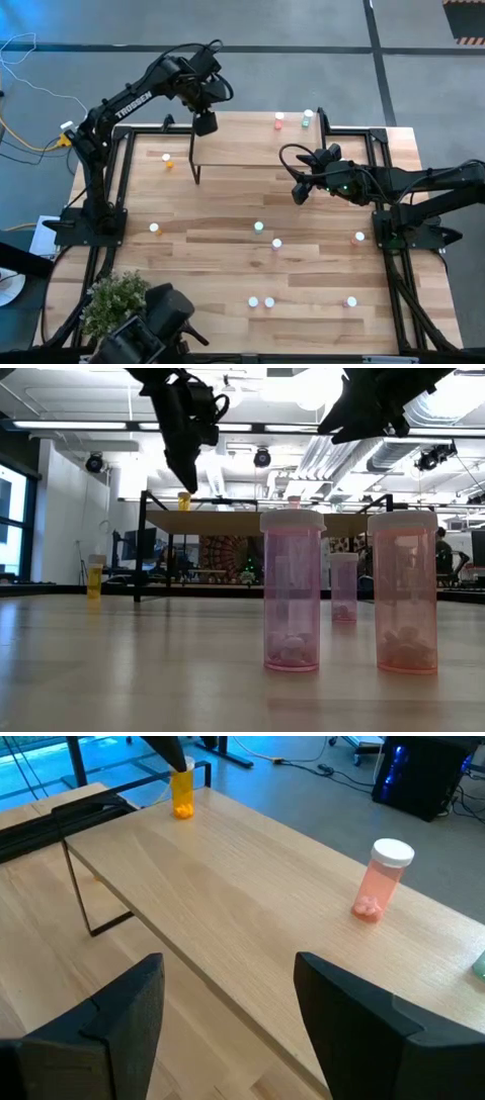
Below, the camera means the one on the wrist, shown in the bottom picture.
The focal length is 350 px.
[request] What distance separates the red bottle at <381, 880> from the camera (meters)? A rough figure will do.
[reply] 0.25 meters
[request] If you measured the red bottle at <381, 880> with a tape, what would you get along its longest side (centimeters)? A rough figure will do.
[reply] 7 centimeters
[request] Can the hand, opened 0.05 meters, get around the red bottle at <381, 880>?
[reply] yes
